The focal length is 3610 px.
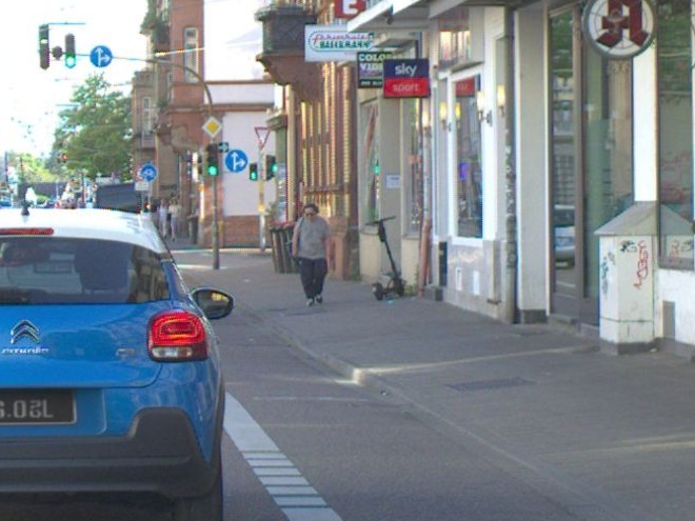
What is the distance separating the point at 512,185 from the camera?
45.2 metres

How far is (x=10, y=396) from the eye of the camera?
14616mm

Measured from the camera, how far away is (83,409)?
14510mm

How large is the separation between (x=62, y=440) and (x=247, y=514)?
3.29 m

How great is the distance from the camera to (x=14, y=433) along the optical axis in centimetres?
1459

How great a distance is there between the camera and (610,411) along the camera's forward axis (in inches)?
1012

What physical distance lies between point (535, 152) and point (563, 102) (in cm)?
243

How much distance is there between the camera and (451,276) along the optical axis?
5214 centimetres

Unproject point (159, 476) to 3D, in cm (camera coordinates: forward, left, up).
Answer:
(1462, 76, -87)

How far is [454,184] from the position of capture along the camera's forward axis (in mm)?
55532

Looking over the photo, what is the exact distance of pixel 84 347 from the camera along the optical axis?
48.1ft

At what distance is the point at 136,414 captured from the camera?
14.6 metres

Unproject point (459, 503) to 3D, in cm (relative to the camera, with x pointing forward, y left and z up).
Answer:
(1857, -57, -124)

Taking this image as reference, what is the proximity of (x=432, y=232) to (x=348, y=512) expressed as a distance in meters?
43.4

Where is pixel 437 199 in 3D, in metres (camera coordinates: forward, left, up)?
(56.88, -1.41, 0.96)
